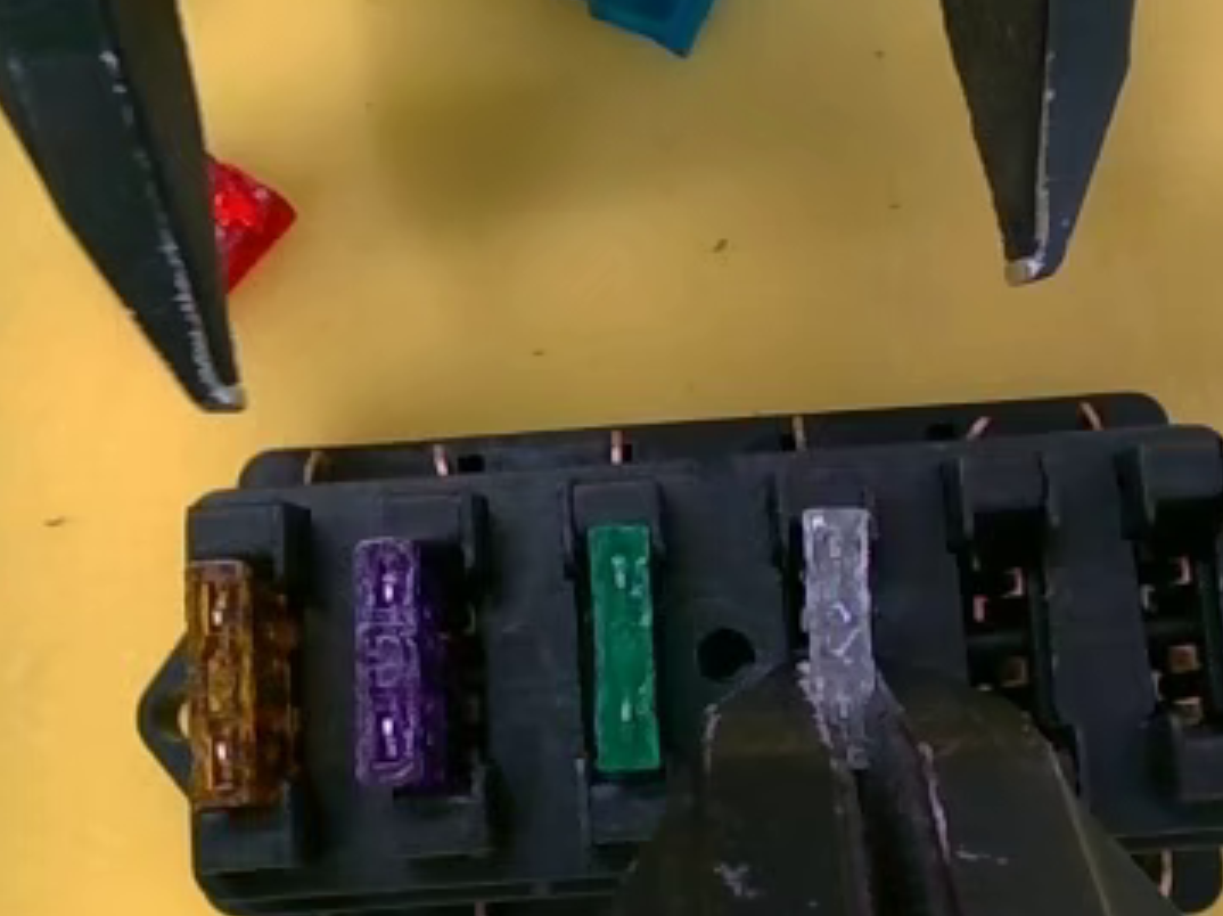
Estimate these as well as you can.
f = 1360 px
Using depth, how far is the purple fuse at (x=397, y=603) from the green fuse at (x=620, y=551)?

1.8 centimetres

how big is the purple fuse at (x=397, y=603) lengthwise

1.9 centimetres

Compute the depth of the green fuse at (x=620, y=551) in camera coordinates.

10.8 centimetres

